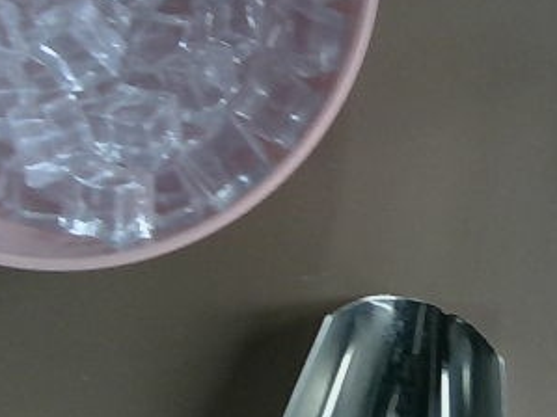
1. How far away does the spot at (151, 79) sit from the point where this was shot? Use cm. Roughly is fine. Say it as you would aloud.
thirty-two centimetres
2. Could you tell me how far apart the spot at (56, 304) and the spot at (53, 185) really are? Use cm. Roughly is fine. Say it as you would aloud.
six centimetres
3. Which is closer to where the photo was taken from, the spot at (56, 304) or the spot at (239, 127)?
the spot at (239, 127)
4. What's the z-distance of the spot at (38, 347) from the camera? Use cm. Roughly is fine. Say it as you would aloud.
thirty-seven centimetres
5. please estimate depth for the spot at (183, 162)
Use cm. Roughly is fine. Say it as you would aloud.
thirty-two centimetres
6. Quick one: depth of the spot at (224, 257)? Use cm. Roughly is fine. Say it as you would aloud.
thirty-six centimetres
7. Compute the depth of the spot at (53, 185) in camera coordinates. Use cm. Roughly is fine. Say it as you would aloud.
thirty-two centimetres
